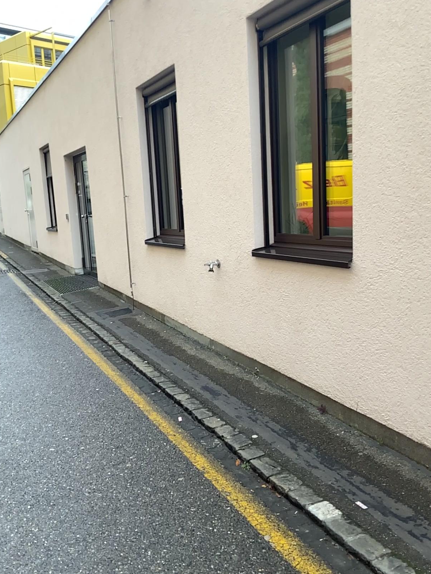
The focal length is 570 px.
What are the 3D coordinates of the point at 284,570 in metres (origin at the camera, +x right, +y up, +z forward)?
(0.28, -1.17, 2.36)

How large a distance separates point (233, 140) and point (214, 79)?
556 mm

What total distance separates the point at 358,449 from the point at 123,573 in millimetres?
1535

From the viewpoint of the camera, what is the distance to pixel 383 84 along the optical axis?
2.99m

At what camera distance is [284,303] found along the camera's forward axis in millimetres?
4138

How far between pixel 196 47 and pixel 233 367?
2.73m

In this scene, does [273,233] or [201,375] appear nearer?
[273,233]

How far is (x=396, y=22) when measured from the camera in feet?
9.41

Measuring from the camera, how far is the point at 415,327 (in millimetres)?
2995

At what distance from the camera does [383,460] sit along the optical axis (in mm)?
3130

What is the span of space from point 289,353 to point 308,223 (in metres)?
0.96

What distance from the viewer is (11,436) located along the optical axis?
11.9 ft

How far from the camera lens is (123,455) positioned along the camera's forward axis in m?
3.40

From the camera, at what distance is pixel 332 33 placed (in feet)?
11.6

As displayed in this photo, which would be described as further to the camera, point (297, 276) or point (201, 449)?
point (297, 276)

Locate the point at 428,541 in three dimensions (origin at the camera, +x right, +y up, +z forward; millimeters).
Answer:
(915, -1091, 2449)

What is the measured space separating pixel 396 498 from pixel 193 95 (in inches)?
142

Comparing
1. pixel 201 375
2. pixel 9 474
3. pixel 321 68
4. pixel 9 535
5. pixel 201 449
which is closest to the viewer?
pixel 9 535

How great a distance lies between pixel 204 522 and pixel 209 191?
9.86 feet

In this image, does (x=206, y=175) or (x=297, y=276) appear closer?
(x=297, y=276)

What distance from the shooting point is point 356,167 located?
3.22 m

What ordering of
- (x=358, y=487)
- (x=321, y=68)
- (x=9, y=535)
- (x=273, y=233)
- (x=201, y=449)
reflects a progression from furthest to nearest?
(x=273, y=233)
(x=321, y=68)
(x=201, y=449)
(x=358, y=487)
(x=9, y=535)

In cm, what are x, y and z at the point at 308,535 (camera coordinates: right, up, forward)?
(42, -112, 256)
